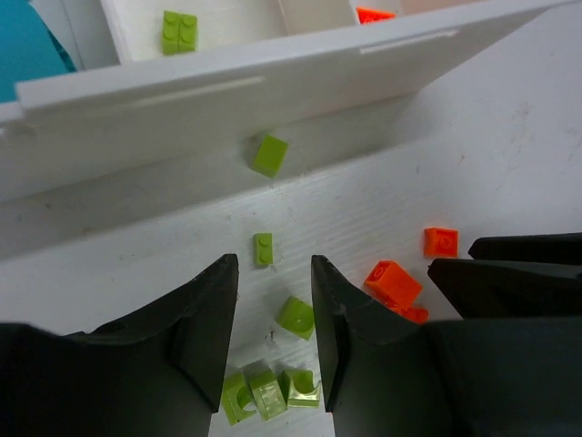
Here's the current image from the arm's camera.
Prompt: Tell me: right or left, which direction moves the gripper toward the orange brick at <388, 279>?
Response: right

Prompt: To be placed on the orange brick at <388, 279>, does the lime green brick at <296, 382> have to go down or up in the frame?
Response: up

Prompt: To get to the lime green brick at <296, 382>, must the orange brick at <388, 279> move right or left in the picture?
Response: left

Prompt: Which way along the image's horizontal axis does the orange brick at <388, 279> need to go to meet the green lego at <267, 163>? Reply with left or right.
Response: left

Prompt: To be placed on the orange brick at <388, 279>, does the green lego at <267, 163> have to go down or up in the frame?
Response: down

